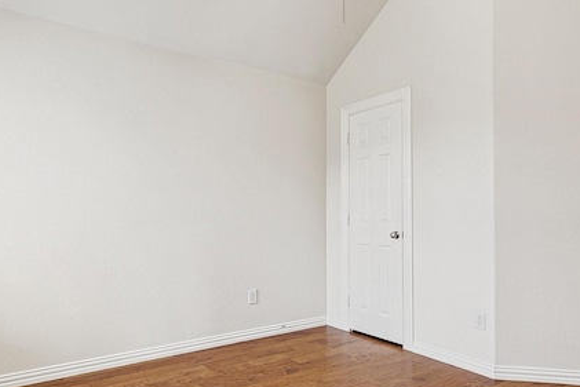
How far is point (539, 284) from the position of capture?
2.86 meters

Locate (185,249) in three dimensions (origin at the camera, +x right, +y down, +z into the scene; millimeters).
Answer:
(-852, 461, 3355)

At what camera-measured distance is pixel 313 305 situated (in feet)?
13.5

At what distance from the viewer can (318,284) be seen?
4186 mm

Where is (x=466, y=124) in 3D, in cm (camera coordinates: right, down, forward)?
(126, -49, 313)

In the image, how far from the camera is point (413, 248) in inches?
134

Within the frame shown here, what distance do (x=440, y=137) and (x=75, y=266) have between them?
2.82m

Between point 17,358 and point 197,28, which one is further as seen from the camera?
point 197,28

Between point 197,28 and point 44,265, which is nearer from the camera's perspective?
point 44,265

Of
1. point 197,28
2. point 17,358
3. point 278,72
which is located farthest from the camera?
point 278,72

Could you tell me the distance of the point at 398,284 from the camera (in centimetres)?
351

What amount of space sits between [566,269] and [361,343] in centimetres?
161

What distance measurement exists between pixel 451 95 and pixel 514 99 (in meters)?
0.43

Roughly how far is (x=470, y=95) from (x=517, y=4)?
0.63m

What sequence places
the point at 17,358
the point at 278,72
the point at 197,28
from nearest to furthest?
1. the point at 17,358
2. the point at 197,28
3. the point at 278,72

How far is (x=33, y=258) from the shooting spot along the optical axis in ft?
8.80

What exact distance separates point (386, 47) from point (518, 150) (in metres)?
1.45

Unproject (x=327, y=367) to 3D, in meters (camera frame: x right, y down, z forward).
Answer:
(0.26, 1.26, 3.00)

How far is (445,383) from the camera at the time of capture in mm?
2736

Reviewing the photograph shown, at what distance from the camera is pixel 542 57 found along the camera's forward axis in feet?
9.62

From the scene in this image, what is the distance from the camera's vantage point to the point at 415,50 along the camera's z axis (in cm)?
350

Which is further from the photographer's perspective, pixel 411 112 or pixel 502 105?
pixel 411 112

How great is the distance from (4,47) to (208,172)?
1.61 meters
